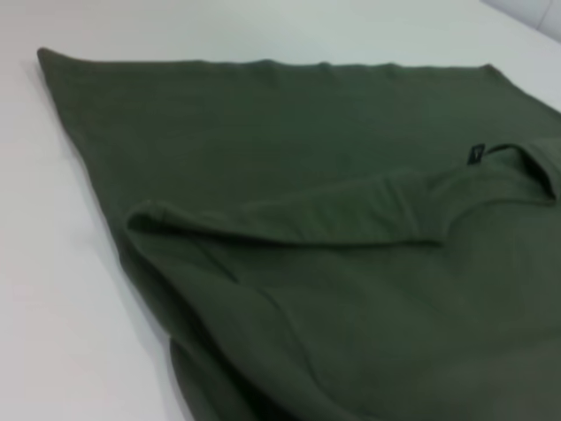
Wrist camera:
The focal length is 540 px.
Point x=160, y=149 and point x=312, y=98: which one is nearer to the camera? Pretty sure it's point x=160, y=149.
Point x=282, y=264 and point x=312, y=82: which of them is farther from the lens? My answer is point x=312, y=82.
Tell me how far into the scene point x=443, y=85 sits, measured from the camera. About 58.9 centimeters from the camera.
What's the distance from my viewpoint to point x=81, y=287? It's 25.7 centimeters away.
